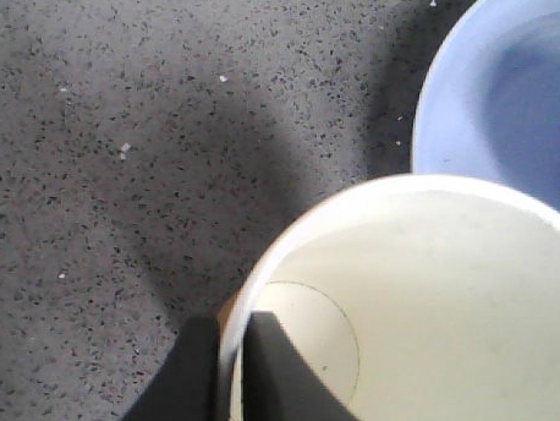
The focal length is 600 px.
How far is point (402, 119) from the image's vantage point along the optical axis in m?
0.271

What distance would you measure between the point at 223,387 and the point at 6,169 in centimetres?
17.4

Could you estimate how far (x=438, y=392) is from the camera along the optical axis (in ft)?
0.523

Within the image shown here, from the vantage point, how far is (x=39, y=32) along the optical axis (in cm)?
25.5

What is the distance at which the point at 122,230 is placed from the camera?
237mm

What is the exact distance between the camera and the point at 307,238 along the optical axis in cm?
12.6

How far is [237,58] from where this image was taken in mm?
267

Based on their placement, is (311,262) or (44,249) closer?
(311,262)

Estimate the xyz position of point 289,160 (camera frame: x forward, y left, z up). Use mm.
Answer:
(257, -4, 21)

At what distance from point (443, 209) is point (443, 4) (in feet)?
0.639

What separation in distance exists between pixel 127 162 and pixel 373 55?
12.1 cm

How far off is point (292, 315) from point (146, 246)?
7.6 centimetres

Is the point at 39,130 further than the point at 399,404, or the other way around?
the point at 39,130

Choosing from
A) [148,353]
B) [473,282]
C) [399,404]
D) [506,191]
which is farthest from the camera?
[148,353]

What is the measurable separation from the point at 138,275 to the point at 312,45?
12.9 centimetres

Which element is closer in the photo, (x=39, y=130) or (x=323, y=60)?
(x=39, y=130)

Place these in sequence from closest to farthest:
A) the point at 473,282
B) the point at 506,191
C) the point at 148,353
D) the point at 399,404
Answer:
the point at 506,191
the point at 473,282
the point at 399,404
the point at 148,353

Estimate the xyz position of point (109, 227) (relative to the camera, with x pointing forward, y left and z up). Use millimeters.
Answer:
(237, 68, -7)

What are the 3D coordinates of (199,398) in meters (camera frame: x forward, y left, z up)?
(0.085, 0.011, -0.027)

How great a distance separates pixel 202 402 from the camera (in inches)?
3.33

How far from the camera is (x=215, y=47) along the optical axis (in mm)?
266

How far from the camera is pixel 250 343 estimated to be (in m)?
0.104

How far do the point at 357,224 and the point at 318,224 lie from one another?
2.0 centimetres
